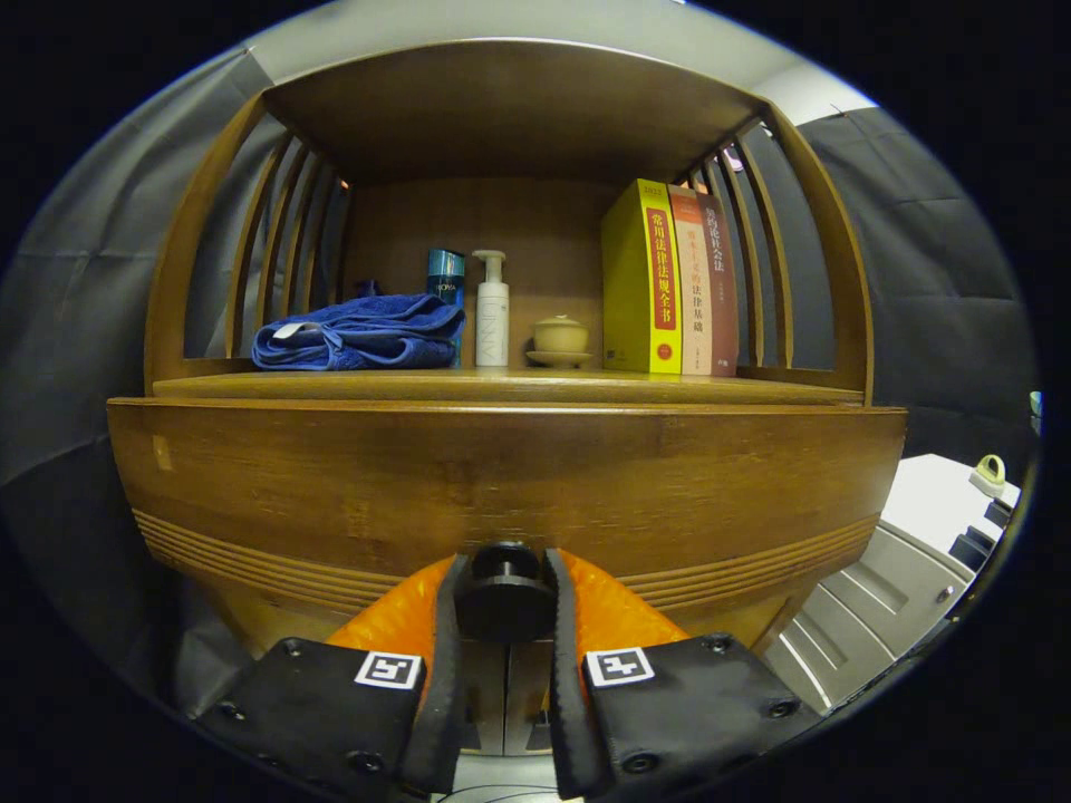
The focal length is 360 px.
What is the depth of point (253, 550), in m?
0.161
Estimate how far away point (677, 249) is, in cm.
38.1
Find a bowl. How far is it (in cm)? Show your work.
Position in the image: (561, 336)
Endpoints: (533, 333), (588, 333)
Apparent size = 588 - 533 = 55 px
Real size ~ 8.3 cm
Depth = focal length * real size / apparent size = 360 * 8.3 / 55 = 54.3 cm
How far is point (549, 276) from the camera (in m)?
0.580
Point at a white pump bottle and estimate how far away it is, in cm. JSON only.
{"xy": [492, 302], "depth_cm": 55.3}
